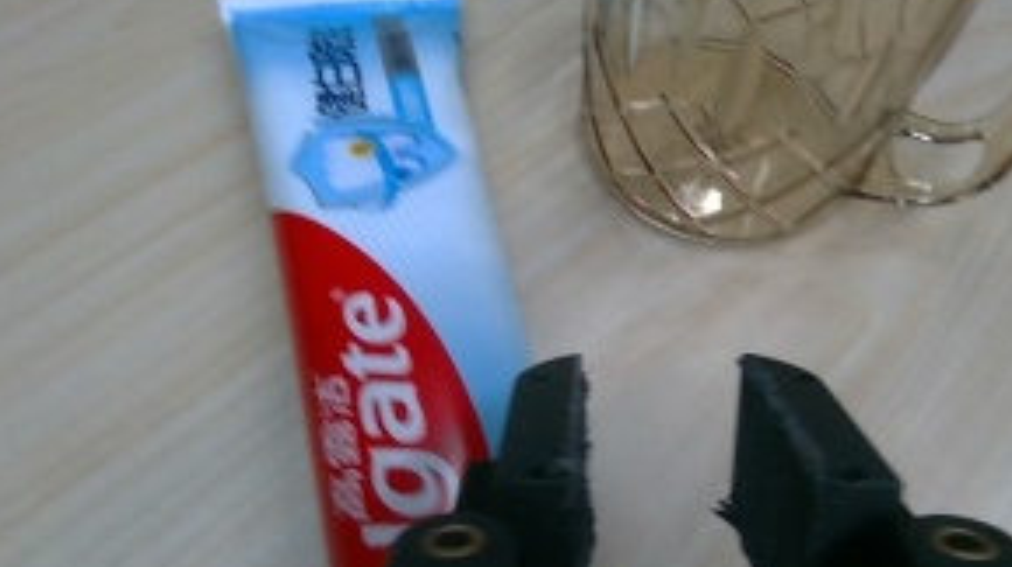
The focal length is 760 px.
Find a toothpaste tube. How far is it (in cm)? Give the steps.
Position in the image: (407, 323)
Edges: (290, 307), (503, 265)
Span in the image = √((503 - 290)² + (307 - 265)²) = 217 px
True span ≈ 3.9 cm
Distance from the camera = focal length · true span / span in the image = 760 · 3.9 / 217 = 13.7 cm
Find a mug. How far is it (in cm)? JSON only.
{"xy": [768, 47], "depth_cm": 13.3}
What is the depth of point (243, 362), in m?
0.156
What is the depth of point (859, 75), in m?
0.135
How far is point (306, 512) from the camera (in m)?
0.143
